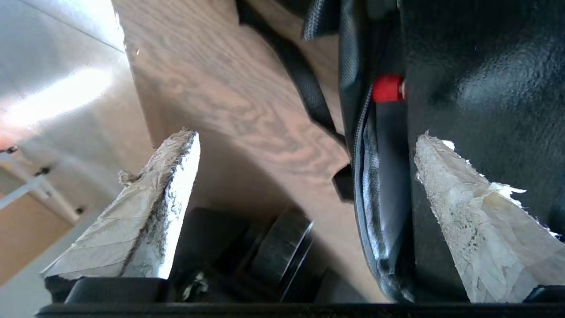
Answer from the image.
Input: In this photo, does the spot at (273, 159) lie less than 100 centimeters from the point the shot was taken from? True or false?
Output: true
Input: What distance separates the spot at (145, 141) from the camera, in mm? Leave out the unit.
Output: 664
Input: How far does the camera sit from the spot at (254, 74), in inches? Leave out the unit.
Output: 14.6
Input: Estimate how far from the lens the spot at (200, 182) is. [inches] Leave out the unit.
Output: 25.8
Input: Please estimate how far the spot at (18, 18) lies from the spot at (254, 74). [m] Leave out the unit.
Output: 0.591
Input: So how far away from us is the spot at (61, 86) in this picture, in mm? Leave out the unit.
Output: 706
